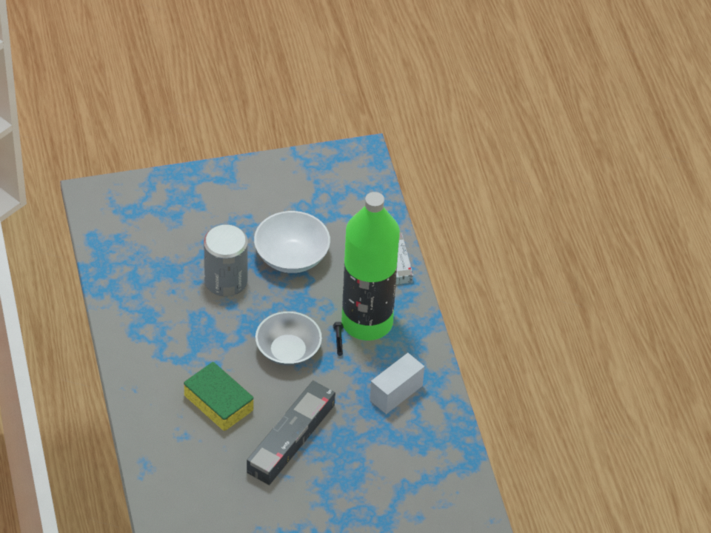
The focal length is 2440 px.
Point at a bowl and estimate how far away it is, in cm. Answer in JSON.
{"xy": [288, 337], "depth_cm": 411.5}
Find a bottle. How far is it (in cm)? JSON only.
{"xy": [370, 271], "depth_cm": 398.3}
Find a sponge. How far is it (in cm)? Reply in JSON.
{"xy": [218, 396], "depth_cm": 399.0}
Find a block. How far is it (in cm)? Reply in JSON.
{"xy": [397, 383], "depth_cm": 399.9}
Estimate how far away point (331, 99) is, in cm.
550.1
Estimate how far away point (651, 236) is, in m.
5.271
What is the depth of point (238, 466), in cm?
394.6
